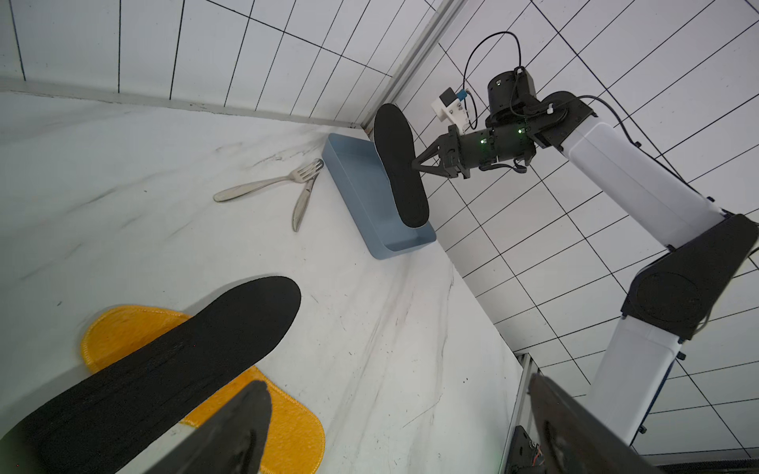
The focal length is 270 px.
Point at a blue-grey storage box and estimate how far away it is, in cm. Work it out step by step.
Location: (352, 158)
Edge pixels: (349, 136), (407, 252)
Size in pixels = sqrt((407 - 349)^2 + (252 - 136)^2) = 130 px
True size ≈ 26.9 cm
Depth = focal length * true size / size in pixels = 270 * 26.9 / 130 = 55.9 cm
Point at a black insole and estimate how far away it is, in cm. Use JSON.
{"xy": [101, 422], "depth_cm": 19.9}
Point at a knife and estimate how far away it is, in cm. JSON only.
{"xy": [301, 204], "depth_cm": 44.7}
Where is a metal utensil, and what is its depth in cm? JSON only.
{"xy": [306, 172], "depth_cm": 49.2}
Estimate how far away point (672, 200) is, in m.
0.28
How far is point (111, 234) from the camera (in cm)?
26.5
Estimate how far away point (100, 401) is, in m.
0.20
